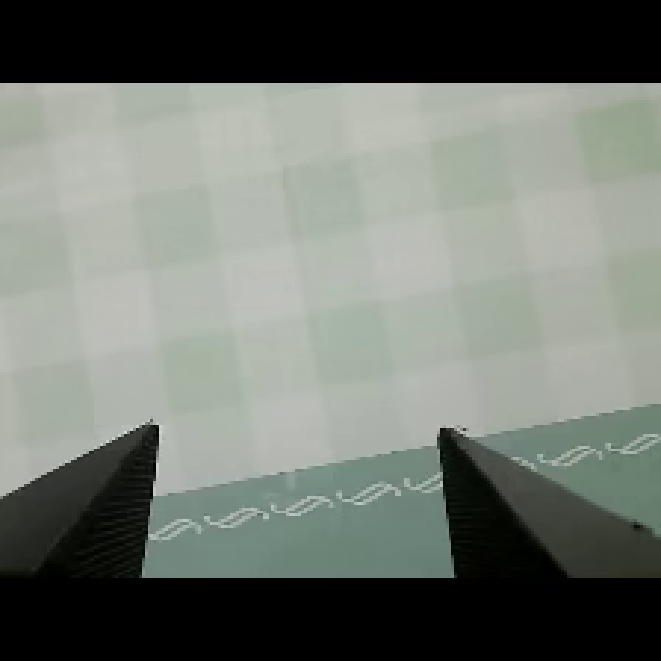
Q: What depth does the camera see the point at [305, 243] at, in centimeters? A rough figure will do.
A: The depth is 37cm.
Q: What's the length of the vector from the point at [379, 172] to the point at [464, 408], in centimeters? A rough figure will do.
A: Straight line: 13cm.
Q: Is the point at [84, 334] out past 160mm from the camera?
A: Yes.
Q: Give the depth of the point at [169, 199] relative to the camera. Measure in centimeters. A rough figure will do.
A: About 37cm from the camera.
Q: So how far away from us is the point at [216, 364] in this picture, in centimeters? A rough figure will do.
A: That's 37cm.
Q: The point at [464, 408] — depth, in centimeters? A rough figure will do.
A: Maybe 36cm.
